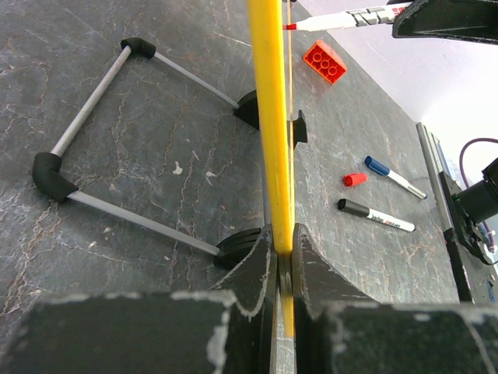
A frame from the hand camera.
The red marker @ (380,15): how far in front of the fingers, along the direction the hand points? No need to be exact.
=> 13 cm
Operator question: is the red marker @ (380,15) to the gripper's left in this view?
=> nope
